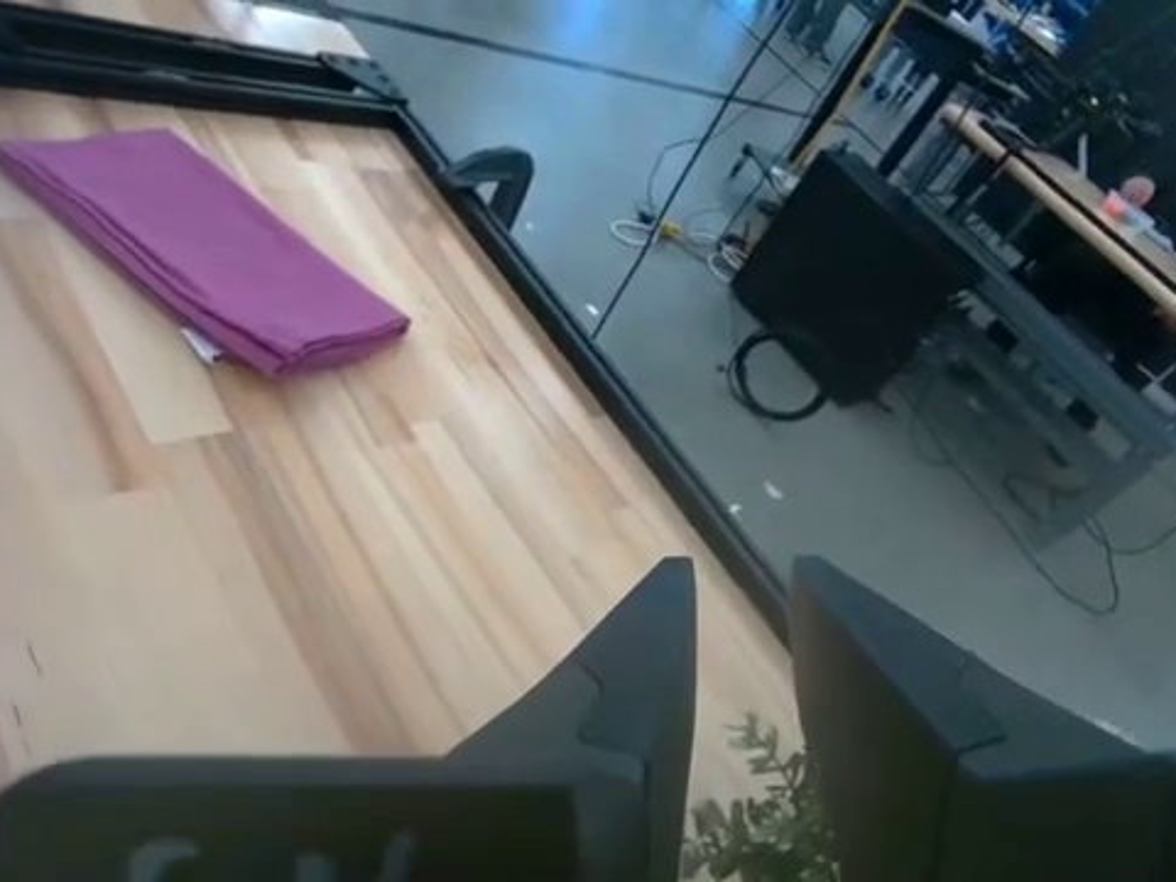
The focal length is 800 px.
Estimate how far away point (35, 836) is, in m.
0.04
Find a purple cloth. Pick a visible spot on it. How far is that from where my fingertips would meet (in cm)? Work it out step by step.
Where the fingertips would meet: at (755, 577), depth ≈ 10.9 cm
Purple cloth: at (219, 258), depth ≈ 48.9 cm
Forward = object depth − fingertip depth = 48.9 − 10.9 = 38.0 cm
Right of the fingertips ≈ -29.6 cm
Down from the fingertips ≈ -13.3 cm
Distance = √(forward² + right² + down²) = √(38.0² + (-29.6)² + (-13.3)²) = 50.0 cm
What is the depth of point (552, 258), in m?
2.35
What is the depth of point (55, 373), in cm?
40.0
